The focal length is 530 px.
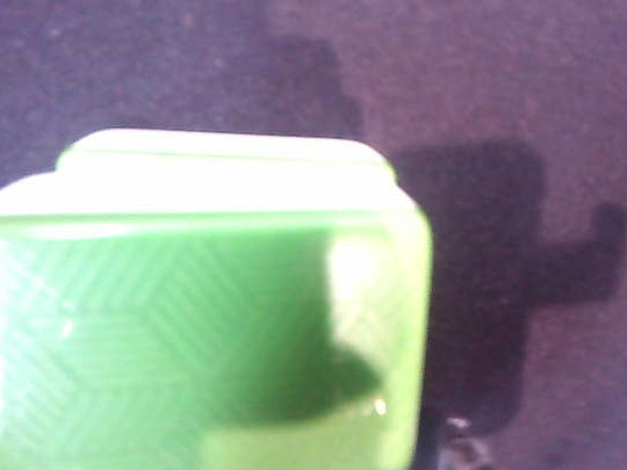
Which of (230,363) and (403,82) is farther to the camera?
(403,82)

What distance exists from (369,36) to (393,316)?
0.051 metres

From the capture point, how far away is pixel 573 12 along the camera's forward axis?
8.7 cm

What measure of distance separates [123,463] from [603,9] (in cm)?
9.7

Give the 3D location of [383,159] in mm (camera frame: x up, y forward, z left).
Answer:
(13, 89, -12)

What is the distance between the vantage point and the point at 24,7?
77 millimetres

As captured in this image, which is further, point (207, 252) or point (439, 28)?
point (439, 28)

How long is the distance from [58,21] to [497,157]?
0.073m

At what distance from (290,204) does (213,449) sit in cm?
2.6

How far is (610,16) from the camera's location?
88 millimetres

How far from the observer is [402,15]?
8.4 cm

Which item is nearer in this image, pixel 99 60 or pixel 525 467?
pixel 99 60

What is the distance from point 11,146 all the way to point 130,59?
23 mm

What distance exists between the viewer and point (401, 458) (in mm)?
58

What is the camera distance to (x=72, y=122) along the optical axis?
8.3cm

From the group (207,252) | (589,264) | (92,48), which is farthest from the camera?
(589,264)

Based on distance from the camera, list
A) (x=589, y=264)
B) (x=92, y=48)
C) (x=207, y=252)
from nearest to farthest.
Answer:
1. (x=207, y=252)
2. (x=92, y=48)
3. (x=589, y=264)

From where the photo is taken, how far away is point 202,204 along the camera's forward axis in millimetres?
49

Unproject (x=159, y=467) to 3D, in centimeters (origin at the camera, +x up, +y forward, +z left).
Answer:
(-2.3, 5.4, 1.5)

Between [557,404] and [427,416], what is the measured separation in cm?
2.9

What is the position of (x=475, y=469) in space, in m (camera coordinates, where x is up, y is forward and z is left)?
(-0.038, 0.084, -0.026)

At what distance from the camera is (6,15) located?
0.077m

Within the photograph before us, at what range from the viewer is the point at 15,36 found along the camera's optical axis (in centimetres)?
7.8
